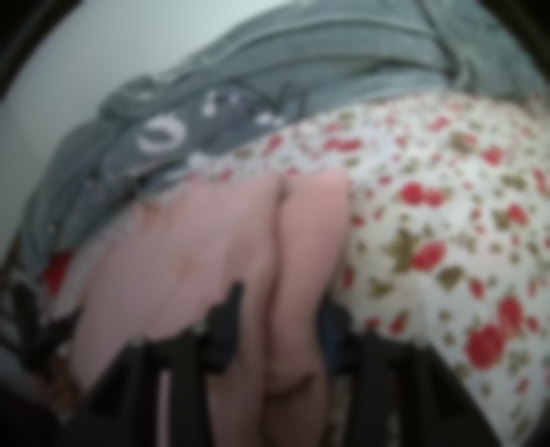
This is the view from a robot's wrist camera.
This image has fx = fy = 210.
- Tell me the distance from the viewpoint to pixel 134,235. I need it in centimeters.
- roughly 25.4 cm
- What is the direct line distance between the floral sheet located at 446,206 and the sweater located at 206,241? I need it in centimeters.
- roughly 17.5 cm
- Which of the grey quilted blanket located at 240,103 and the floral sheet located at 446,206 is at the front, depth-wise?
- the floral sheet
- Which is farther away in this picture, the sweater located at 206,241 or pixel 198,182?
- pixel 198,182
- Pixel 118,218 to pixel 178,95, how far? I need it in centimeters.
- roughly 33.3 cm
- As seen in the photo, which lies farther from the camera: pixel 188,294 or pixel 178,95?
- pixel 178,95
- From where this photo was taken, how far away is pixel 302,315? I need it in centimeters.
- roughly 9.1 cm
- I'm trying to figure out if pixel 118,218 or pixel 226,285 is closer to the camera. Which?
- pixel 226,285
